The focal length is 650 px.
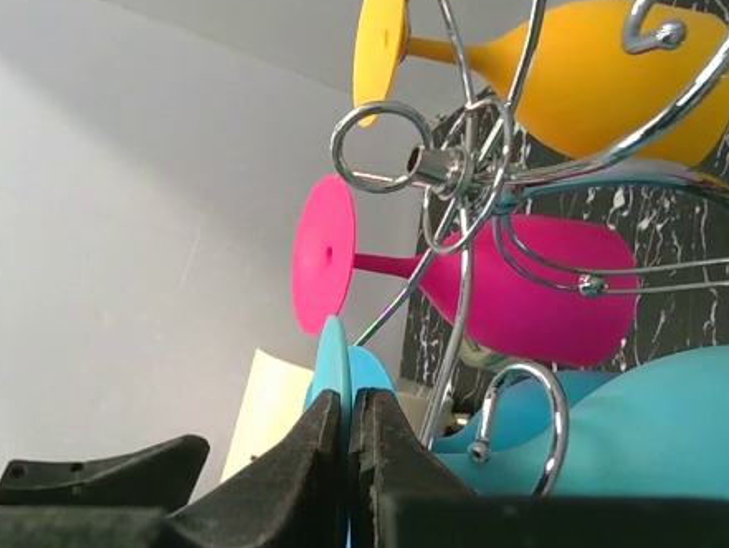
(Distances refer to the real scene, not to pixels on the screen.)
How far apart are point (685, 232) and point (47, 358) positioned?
72.5 centimetres

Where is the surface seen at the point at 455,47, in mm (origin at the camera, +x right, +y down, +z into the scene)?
(35, -85, 252)

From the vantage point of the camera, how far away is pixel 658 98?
0.974ft

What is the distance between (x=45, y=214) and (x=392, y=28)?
693 mm

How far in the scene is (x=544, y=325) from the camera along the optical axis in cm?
33.0

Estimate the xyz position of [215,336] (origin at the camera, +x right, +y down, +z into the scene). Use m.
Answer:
(-0.203, 0.087, 0.892)

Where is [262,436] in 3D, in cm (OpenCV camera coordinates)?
(-10.7, 17.0, 67.5)

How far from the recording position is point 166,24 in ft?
3.103

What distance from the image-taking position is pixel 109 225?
0.864m

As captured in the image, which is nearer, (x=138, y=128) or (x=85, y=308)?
(x=85, y=308)

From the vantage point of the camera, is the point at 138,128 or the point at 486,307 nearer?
the point at 486,307

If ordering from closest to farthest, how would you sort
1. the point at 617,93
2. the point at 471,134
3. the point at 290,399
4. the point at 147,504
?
1. the point at 471,134
2. the point at 617,93
3. the point at 147,504
4. the point at 290,399

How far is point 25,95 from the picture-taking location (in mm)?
853

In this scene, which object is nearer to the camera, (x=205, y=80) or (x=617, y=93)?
(x=617, y=93)

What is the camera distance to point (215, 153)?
94.1 cm

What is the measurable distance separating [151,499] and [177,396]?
52.5 cm

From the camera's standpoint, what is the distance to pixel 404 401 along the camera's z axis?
0.687 m

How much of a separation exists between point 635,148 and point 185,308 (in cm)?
81.2

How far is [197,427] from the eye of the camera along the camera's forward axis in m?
0.861

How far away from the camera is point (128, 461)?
0.342m

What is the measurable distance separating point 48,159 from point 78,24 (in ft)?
0.632

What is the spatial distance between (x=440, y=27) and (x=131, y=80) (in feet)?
1.382

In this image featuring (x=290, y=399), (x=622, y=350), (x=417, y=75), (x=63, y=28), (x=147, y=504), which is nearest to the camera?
(x=147, y=504)
